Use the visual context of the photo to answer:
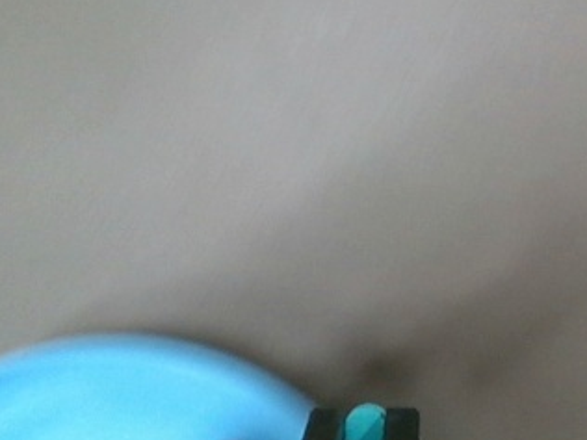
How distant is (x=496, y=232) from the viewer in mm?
253

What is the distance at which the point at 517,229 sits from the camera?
9.94 inches

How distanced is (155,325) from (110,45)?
100 mm

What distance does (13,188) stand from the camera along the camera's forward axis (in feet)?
0.89

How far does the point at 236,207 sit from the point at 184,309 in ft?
0.13

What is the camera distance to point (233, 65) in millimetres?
258

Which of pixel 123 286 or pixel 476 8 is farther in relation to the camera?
pixel 123 286

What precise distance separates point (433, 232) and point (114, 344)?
0.12 metres

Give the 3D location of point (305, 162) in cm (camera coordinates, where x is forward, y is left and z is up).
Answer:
(25.8, -0.5, 2.1)

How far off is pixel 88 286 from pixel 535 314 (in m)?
0.16

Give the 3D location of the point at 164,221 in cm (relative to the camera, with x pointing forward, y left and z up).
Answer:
(26.5, 4.5, 0.0)

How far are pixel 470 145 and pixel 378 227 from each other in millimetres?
44

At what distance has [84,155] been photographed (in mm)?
266

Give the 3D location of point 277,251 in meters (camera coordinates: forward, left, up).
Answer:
(0.262, 0.005, -0.011)

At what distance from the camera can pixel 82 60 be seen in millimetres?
263

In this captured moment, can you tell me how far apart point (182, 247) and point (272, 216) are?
3.3cm

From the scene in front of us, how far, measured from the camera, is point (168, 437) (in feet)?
0.87

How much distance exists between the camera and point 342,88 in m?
0.26

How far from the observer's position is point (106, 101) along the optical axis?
0.865 feet
